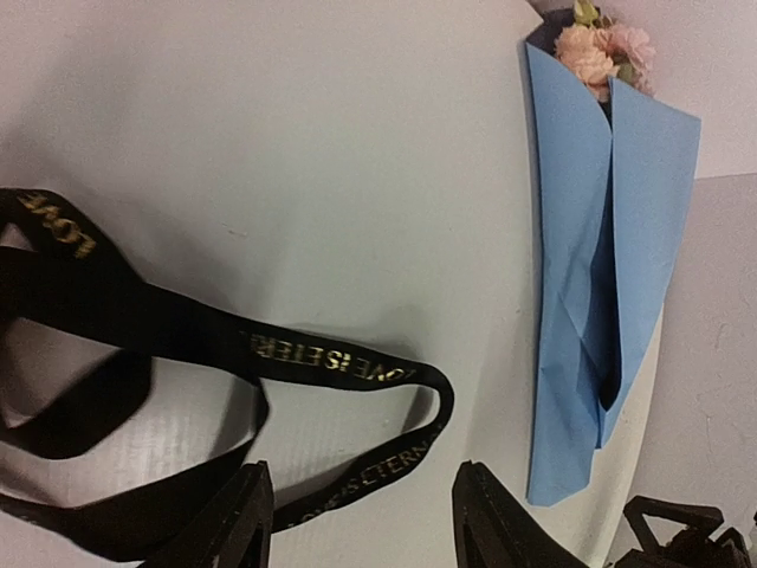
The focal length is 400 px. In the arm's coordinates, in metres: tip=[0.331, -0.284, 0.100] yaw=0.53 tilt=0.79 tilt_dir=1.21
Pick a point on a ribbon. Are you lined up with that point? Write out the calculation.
Ribbon: at (302, 353)
Where the gripper would land if lowered straight down: (235, 393)
Gap right in the picture: about 0.031 m
Gap up in the picture: about 0.017 m
Picture right, in the arm's axes = (cos(yaw), sin(yaw)) = (cos(0.53), sin(0.53)) = (0.863, 0.506)
Picture up, in the arm's axes = (-sin(yaw), cos(yaw)) = (-0.506, 0.863)
Move = gap right * picture right + gap up * picture up = 0.031 * (0.863, 0.506) + 0.017 * (-0.506, 0.863) = (0.018, 0.030) m
Target = tip + move = (0.331, -0.284) + (0.018, 0.030) = (0.349, -0.254) m
Distance to move = sqrt(0.018^2 + 0.030^2) = 0.035 m
Lined up (within 0.02 m)? 0.035 >= 0.02, so no
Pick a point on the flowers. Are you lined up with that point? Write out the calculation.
Flowers: at (597, 50)
Where the gripper would land if lowered straight down: (235, 393)
Gap right in the picture: about 0.307 m
Gap up in the picture: about 0.277 m
Picture right, in the arm's axes = (cos(yaw), sin(yaw)) = (cos(0.53), sin(0.53)) = (0.863, 0.506)
Picture up, in the arm's axes = (-sin(yaw), cos(yaw)) = (-0.506, 0.863)
Move = gap right * picture right + gap up * picture up = 0.307 * (0.863, 0.506) + 0.277 * (-0.506, 0.863) = (0.125, 0.394) m
Target = tip + move = (0.331, -0.284) + (0.125, 0.394) = (0.456, 0.110) m
Distance to move = sqrt(0.125^2 + 0.394^2) = 0.413 m
Lined up (within 0.02 m)? 0.413 >= 0.02, so no
